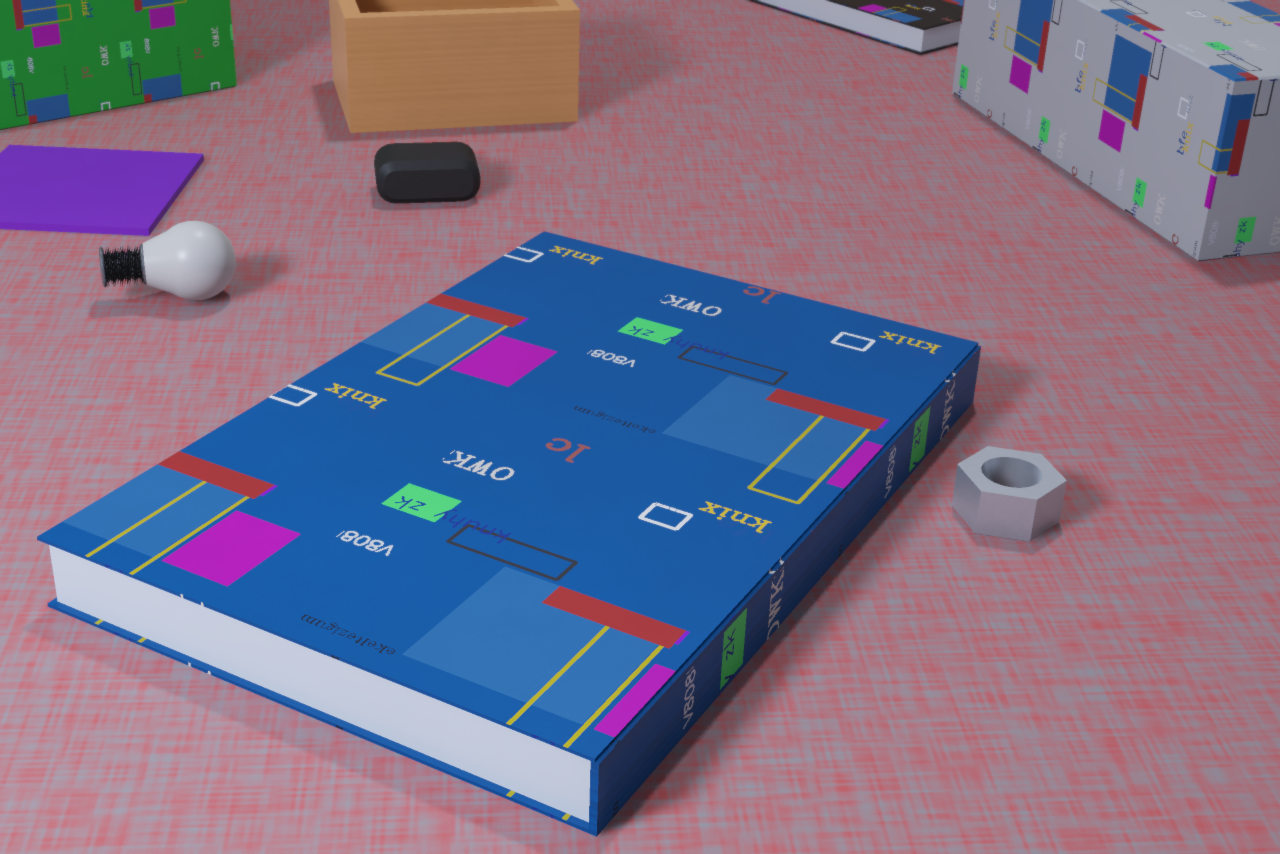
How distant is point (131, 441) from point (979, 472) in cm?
24.1

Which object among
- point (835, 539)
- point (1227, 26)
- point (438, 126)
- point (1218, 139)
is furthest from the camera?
point (438, 126)

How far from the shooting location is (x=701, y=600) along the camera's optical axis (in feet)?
1.338

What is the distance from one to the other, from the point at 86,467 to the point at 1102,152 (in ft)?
1.366

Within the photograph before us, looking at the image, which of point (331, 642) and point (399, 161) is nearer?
point (331, 642)

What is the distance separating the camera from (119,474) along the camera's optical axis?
0.488m

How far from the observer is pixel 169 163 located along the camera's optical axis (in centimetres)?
69.1

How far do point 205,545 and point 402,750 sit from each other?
0.248 feet

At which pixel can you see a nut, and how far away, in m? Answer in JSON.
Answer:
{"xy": [1008, 493], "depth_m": 0.469}

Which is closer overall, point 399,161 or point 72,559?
point 72,559

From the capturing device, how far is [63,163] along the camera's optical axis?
27.04 inches

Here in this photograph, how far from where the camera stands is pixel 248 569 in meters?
0.412

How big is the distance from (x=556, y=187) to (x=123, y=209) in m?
0.165

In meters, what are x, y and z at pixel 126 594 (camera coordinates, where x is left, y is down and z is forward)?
(0.122, 0.040, 0.417)

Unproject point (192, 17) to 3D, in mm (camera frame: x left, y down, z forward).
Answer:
(194, -177, 758)

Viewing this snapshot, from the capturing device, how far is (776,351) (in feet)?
1.718

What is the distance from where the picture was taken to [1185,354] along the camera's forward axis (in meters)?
0.579

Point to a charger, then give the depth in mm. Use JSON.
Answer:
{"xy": [426, 172], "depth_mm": 663}

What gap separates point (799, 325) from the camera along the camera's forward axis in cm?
54.0
